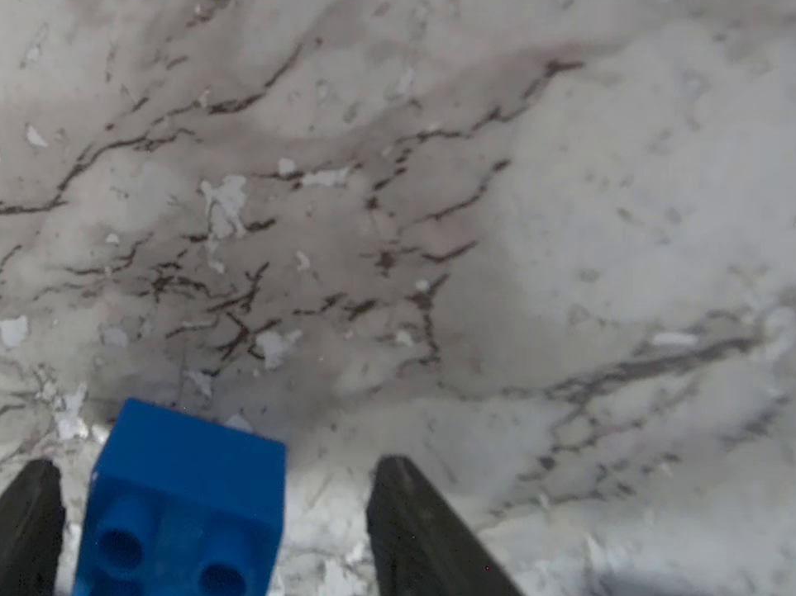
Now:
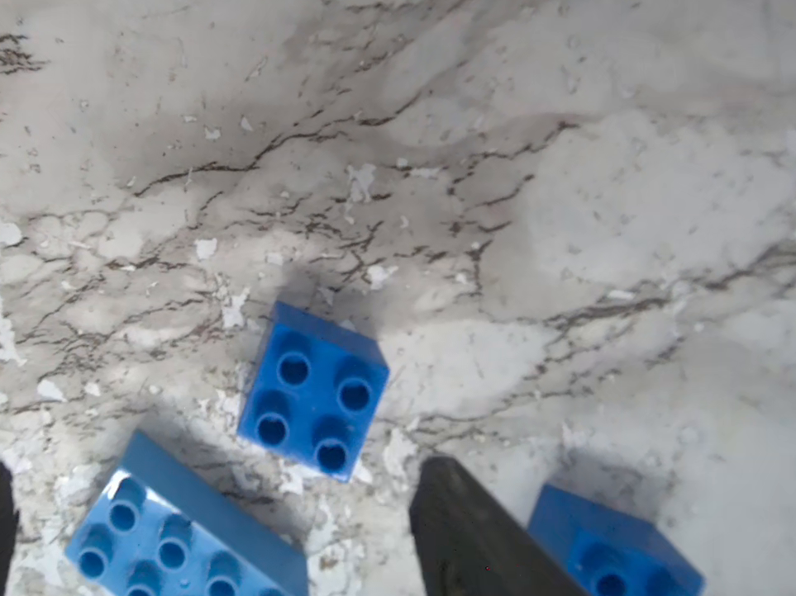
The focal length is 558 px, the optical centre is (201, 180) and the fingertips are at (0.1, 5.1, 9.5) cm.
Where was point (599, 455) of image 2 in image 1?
[651, 580]
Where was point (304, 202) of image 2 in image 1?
[144, 248]
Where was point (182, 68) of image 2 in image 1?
out of view
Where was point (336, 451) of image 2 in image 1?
out of view
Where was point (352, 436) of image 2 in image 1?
out of view
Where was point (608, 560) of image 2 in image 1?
out of view
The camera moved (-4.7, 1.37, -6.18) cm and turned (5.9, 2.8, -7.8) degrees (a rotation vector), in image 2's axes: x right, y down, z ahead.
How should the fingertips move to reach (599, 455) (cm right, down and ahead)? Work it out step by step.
Match in image 1: (651, 580)
Lens distortion: small
Without the rotation = (651, 580) rotated by (-5.9, -2.8, 7.8) degrees = (581, 718)
Shift in y = 718 - 455 = 263 px
Pixels from centre = 718 - 180 = 538 px
Depth = (focal length * move down - pixels from centre * move ahead) / shift = (558 * 1.37 - 538 * (-6.18)) / 263 = (764.46 - (-3324.84)) / 263 = 4089.3 / 263 = 15.5 cm
Right of the camera ~ 11.1 cm
Down from the camera ~ 7.2 cm
Offset = (right, down, depth) - fingertips = (11.1, 7.2, 15.5) - (0.1, 5.1, 9.5) = (11.0, 2.1, 6.0) cm
Between the fingers? no
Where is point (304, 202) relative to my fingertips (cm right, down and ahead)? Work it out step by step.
Match in image 1: (144, 248)
Lens distortion: small
Without the rotation = (144, 248) rotated by (-5.9, -2.8, 7.8) degrees = (102, 297)
Shift in x = 102 - 304 = -202 px
Pixels from centre = 102 - 201 = -99 px
Depth = (focal length * move right - pixels from centre * move ahead) / shift = (558 * (-4.7) - (-99) * (-6.18)) / (-202) = (-2622.6 - 611.82) / (-202) = -3234.42 / (-202) = 16.0 cm
Right of the camera = (x - centre x) * depth / focal length = (304 - 201) * 16.0 / 558 = 3.0 cm
Down from the camera = (y - centre y) * depth / focal length = (202 - 180) * 16.0 / 558 = 0.6 cm
Offset = (right, down, depth) - fingertips = (3.0, 0.6, 16.0) - (0.1, 5.1, 9.5) = (2.9, -4.5, 6.5) cm
Between the fingers? no
